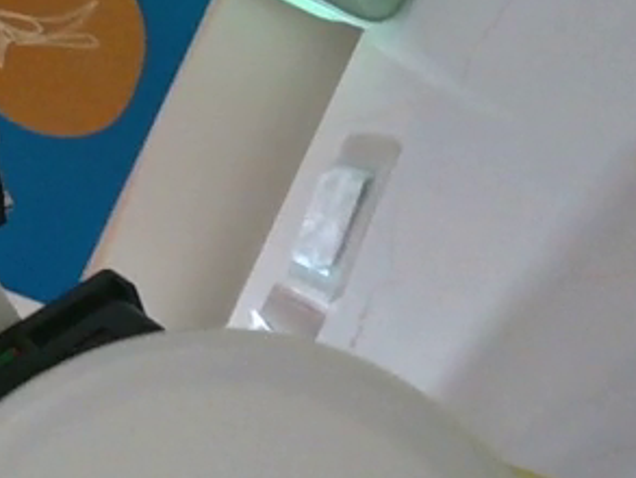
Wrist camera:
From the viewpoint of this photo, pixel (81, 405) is 6.9 cm away.
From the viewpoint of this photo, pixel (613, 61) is 50.7 cm away.
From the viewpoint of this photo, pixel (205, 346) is 7.4 cm away.
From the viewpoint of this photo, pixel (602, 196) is 47.8 cm away.
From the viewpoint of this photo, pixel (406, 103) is 67.8 cm away.
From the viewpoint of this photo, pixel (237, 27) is 79.4 cm away.
